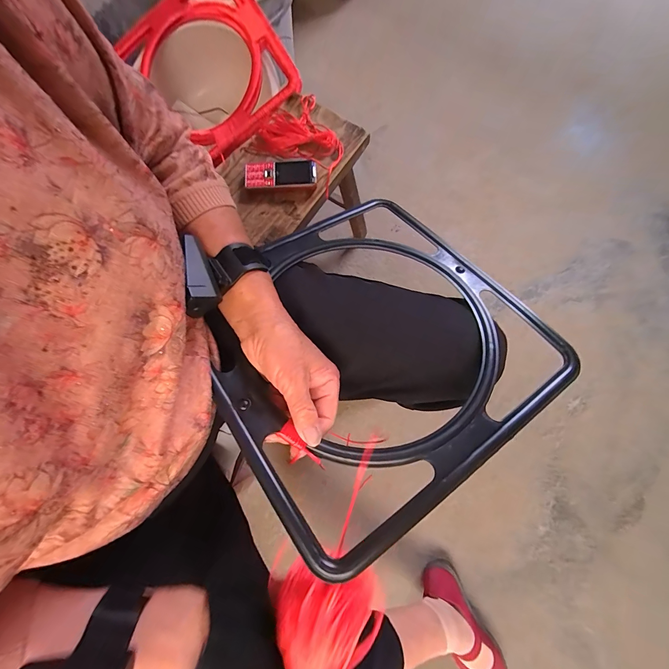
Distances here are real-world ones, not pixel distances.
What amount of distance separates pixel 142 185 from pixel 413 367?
29.0 cm

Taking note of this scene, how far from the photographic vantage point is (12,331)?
0.17 meters

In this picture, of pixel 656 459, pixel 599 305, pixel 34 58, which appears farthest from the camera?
pixel 599 305

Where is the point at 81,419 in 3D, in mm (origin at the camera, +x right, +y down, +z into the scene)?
(-157, 53, 204)

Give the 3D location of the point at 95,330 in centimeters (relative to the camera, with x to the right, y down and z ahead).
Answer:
(-14.7, -0.3, 20.2)

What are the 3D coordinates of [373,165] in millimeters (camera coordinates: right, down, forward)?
(125, -547, 1063)

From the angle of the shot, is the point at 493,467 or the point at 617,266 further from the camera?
the point at 617,266

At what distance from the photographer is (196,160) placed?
1.088ft

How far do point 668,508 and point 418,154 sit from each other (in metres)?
1.13

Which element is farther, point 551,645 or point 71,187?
point 551,645

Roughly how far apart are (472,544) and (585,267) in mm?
785

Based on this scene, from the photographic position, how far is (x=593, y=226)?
37.00 inches

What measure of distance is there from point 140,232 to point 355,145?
1.836 ft

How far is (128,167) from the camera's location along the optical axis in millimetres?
233

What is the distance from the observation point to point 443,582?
667mm

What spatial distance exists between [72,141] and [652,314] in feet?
3.97

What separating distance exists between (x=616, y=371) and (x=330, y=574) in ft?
3.02

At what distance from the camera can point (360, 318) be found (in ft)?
1.20

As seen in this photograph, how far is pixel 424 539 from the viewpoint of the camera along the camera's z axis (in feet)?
2.52

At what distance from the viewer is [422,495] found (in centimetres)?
27.7

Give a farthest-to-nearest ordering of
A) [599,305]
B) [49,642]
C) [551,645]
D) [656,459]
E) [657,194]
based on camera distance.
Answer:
1. [657,194]
2. [599,305]
3. [656,459]
4. [551,645]
5. [49,642]

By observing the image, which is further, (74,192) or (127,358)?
(127,358)

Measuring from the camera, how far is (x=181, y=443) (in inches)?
10.60
